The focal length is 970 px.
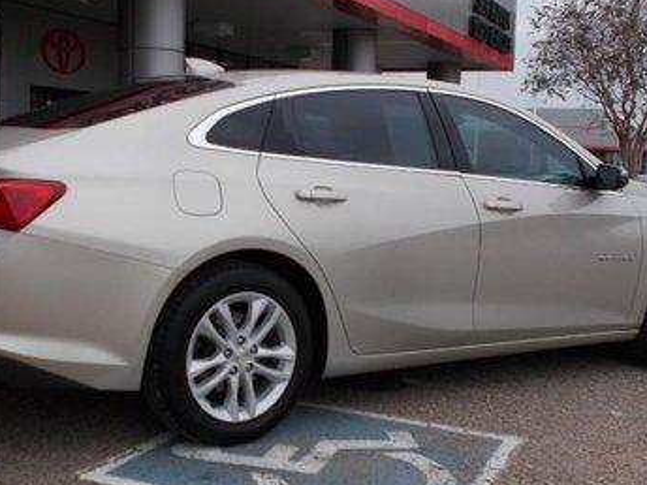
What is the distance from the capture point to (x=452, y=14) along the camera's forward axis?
19.7m

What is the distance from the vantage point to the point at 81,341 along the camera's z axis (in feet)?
11.7

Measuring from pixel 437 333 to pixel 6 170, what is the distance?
219 centimetres

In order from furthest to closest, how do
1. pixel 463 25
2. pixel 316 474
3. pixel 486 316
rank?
1. pixel 463 25
2. pixel 486 316
3. pixel 316 474

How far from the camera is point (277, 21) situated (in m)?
17.5

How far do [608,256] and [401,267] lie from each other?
155 cm

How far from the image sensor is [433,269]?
4631mm

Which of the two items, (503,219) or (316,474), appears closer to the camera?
(316,474)

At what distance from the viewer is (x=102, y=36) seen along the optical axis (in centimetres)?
1803

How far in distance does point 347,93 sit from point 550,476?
6.41ft

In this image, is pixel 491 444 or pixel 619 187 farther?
pixel 619 187

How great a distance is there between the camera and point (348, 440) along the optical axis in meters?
4.31

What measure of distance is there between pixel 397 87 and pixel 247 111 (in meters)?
0.93

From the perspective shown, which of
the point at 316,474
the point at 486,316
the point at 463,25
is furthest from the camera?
the point at 463,25

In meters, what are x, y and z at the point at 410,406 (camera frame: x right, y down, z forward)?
(0.43, 0.82, 4.89)

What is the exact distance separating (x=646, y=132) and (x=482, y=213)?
91.0 ft

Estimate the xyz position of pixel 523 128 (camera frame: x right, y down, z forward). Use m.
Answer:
(1.09, -0.62, 5.32)

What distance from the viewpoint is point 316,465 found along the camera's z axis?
4.00m

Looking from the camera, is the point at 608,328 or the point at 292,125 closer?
the point at 292,125

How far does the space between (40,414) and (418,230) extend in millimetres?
1924

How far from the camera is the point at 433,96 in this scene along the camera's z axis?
496 centimetres

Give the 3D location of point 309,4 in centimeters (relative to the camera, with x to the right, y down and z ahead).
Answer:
(-23, -381, 1552)

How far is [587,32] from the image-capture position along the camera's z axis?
95.8 feet
